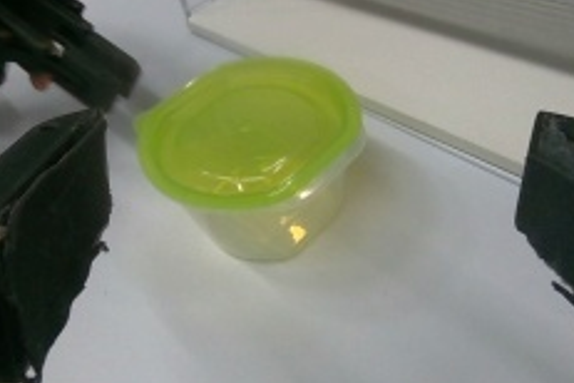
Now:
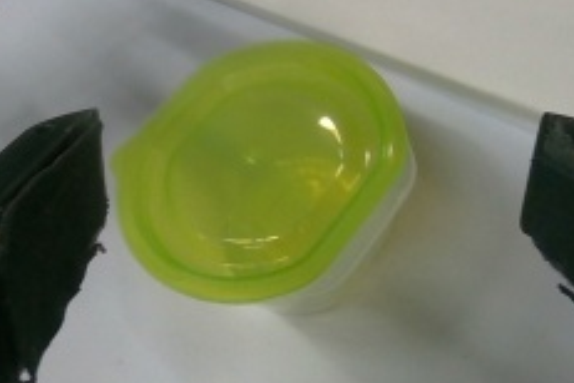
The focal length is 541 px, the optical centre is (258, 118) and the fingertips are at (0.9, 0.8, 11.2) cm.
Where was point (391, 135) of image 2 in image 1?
[350, 128]
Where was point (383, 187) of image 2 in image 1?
[339, 154]
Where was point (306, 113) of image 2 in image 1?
[291, 106]
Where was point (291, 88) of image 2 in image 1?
[282, 90]
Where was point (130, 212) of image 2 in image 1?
[148, 155]
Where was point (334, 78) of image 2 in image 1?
[316, 88]
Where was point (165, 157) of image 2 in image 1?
[178, 123]
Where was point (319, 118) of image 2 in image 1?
[300, 110]
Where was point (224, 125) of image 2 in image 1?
[227, 107]
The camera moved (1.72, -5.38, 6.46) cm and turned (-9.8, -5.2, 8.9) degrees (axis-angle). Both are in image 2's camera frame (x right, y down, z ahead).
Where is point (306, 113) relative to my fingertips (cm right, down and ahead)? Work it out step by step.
Match in image 1: (291, 106)
Lens distortion: small
With the camera's turn undone = (291, 106) rotated by (9.8, 5.2, -8.9) degrees = (332, 3)
Parallax in y = 3 - 113 = -110 px
Pixels from centre = 3 - 118 = -115 px
Depth = (focal length * move down - pixels from centre * move ahead) / parallax = (541 * (-5.38) - (-115) * 6.46) / (-110) = (-2910.58 - (-742.9)) / (-110) = -2167.68 / (-110) = 19.7 cm
Right of the camera = (x - centre x) * depth / focal length = (306 - 258) * 19.7 / 541 = 1.7 cm
Down from the camera = (y - centre y) * depth / focal length = (113 - 118) * 19.7 / 541 = -0.2 cm
Offset = (right, down, depth) - fingertips = (1.7, -0.2, 19.7) - (0.9, 0.8, 11.2) = (0.8, -1.0, 8.5) cm
Would the fingertips close on that exact spot? no
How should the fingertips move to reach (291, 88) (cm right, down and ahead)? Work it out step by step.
Match in image 1: (282, 90)
Lens distortion: small
With the camera's turn undone = (282, 90) rotated by (9.8, 5.2, -8.9) degrees = (321, -12)
Parallax in y = -12 - 88 = -100 px
Pixels from centre = -12 - 118 = -130 px
Depth = (focal length * move down - pixels from centre * move ahead) / parallax = (541 * (-5.38) - (-130) * 6.46) / (-100) = (-2910.58 - (-839.8)) / (-100) = -2070.78 / (-100) = 20.7 cm
Right of the camera = (x - centre x) * depth / focal length = (291 - 258) * 20.7 / 541 = 1.3 cm
Down from the camera = (y - centre y) * depth / focal length = (88 - 118) * 20.7 / 541 = -1.1 cm
Offset = (right, down, depth) - fingertips = (1.3, -1.1, 20.7) - (0.9, 0.8, 11.2) = (0.4, -1.9, 9.5) cm
Would the fingertips close on that exact spot? no
